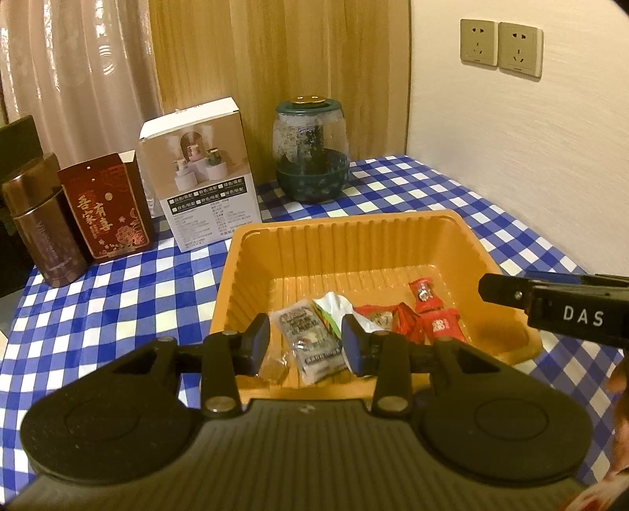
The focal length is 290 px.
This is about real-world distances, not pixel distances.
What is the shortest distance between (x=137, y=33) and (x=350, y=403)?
4.607 feet

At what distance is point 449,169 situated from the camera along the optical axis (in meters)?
0.555

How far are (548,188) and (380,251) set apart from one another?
318 millimetres

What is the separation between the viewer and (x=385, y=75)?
1.721 feet

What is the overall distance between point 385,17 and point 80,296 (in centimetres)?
74.4

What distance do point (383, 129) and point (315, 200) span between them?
271 mm

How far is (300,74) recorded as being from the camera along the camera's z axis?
46.4 centimetres

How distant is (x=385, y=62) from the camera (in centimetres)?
50.7

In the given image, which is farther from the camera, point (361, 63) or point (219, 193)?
point (361, 63)

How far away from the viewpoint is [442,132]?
0.536 m

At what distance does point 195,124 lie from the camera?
1.046 feet

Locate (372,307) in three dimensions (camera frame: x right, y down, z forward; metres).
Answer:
(0.066, 0.060, 0.288)

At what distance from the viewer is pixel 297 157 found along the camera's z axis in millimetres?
430

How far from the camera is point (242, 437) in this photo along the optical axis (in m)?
0.049

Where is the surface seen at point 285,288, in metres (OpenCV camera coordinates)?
(-0.025, 0.048, 0.347)

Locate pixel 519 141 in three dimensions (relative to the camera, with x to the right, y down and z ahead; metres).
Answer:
(0.356, -0.180, 0.373)

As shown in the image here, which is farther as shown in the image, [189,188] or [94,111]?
[94,111]

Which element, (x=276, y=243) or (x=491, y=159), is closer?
(x=276, y=243)

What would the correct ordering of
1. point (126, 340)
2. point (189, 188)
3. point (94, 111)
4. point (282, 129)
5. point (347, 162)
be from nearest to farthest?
point (126, 340), point (189, 188), point (282, 129), point (347, 162), point (94, 111)

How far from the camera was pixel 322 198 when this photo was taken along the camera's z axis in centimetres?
48.0

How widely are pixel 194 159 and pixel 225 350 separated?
0.319 meters

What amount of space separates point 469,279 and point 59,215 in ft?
1.835

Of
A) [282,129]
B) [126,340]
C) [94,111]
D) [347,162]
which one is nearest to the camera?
[126,340]
